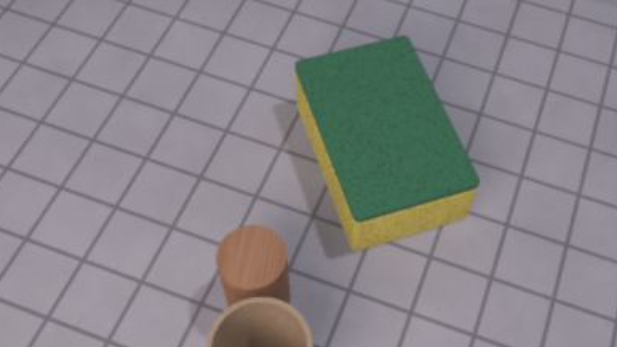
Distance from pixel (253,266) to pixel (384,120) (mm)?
110 mm
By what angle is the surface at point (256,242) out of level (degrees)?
0 deg
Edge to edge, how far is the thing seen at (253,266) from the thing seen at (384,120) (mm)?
39 mm
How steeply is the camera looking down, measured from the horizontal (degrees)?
59 deg
